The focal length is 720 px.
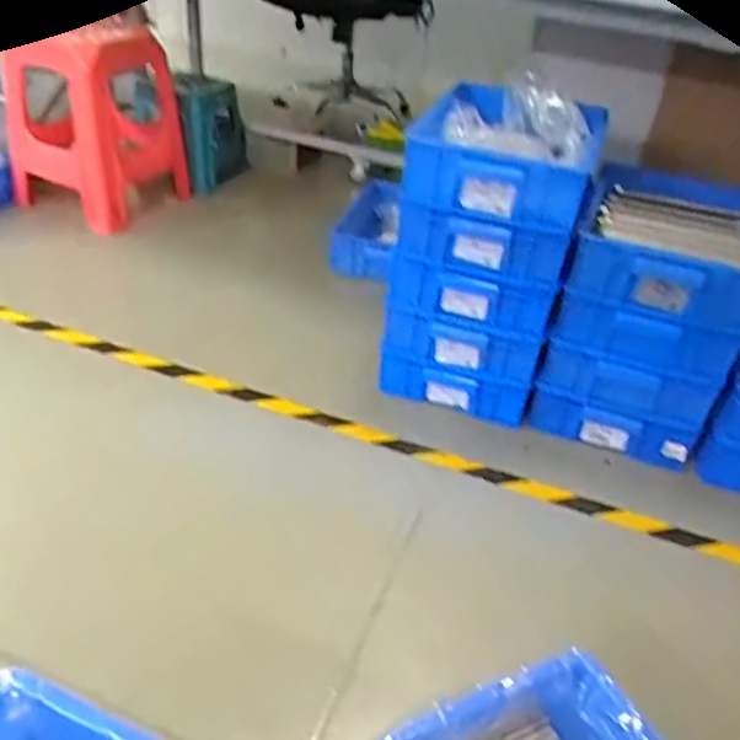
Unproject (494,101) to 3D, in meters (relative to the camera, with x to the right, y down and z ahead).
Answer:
(0.218, -0.470, 1.252)

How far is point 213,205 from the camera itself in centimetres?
209.2

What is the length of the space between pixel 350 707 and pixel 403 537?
381 millimetres

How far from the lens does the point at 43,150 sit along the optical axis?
1.78 m

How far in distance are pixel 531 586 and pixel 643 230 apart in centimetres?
69.6

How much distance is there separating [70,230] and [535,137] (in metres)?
1.46

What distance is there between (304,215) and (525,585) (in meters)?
1.36

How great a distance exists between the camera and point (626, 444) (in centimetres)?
128.7

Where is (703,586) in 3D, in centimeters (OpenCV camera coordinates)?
(54.9, 35.7, 117.8)

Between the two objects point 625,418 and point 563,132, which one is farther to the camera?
point 625,418

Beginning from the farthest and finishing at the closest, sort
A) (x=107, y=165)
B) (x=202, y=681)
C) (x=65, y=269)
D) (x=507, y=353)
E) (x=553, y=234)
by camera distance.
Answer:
(x=65, y=269) > (x=107, y=165) > (x=507, y=353) > (x=553, y=234) > (x=202, y=681)

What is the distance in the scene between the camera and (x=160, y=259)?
2220 millimetres

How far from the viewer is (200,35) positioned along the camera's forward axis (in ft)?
7.95

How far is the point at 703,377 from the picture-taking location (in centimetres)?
115.8

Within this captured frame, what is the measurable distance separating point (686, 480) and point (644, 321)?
0.33 meters

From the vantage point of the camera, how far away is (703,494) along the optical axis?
4.226 ft

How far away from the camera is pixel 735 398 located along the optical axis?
116.1 centimetres

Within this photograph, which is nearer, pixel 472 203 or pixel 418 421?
pixel 472 203

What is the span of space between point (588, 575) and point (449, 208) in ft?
2.17

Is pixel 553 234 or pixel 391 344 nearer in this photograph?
pixel 553 234

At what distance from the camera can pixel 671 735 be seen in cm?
133.7

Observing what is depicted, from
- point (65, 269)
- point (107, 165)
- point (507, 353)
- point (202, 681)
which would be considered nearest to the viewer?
point (202, 681)

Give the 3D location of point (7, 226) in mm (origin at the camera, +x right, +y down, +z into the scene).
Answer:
(-1016, -402, 2009)
